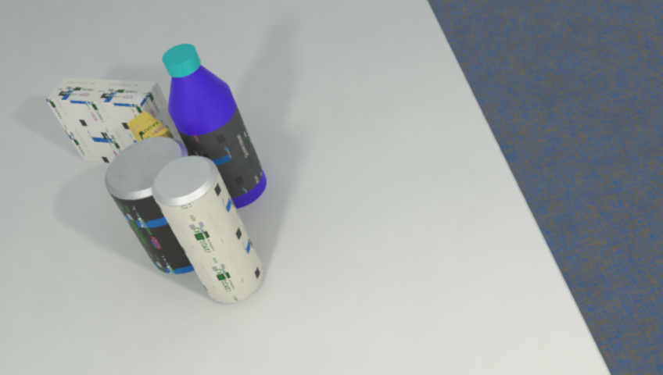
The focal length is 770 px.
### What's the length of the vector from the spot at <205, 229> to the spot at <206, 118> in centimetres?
11.8

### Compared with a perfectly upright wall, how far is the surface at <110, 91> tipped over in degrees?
90

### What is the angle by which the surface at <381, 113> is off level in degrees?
0

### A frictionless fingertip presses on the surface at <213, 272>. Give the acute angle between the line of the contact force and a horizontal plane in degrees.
0

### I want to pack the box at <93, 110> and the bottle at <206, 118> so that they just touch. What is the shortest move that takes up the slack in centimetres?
5.7

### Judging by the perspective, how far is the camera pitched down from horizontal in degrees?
44

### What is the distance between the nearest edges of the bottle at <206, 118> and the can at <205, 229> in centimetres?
6.3

